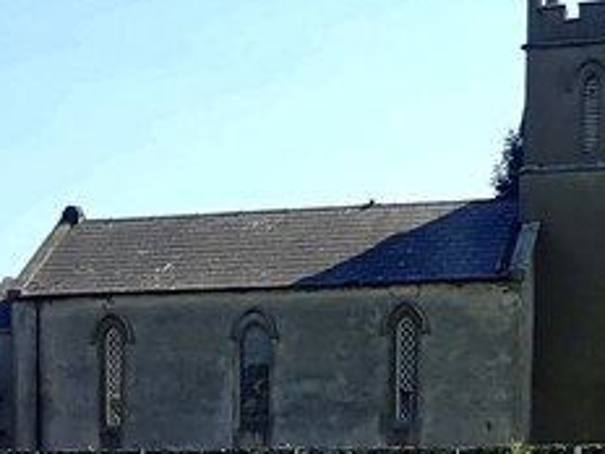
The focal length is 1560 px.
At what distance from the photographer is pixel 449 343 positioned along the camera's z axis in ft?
119

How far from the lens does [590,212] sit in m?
38.3

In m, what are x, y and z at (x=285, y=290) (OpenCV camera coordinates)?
(-0.46, 1.51, 36.96)

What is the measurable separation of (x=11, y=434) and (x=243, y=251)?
7.92 meters

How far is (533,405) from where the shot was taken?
3796 cm

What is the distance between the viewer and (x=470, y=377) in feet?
118

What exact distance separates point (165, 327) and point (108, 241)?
3818 millimetres

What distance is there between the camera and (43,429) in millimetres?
38325

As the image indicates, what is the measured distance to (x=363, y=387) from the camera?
3664 cm

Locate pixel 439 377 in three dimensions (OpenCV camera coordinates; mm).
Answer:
(3025, 3420, 36091)

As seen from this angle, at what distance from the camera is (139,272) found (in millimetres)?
38753

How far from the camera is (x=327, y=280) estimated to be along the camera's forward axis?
36.8 m

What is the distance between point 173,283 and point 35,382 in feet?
14.1

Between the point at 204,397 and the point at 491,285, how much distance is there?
7295mm

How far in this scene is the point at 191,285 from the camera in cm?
3776

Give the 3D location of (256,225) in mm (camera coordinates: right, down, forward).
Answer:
(-1216, -22, 39805)

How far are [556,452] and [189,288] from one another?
13.0 metres

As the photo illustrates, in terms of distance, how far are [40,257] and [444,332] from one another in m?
10.7
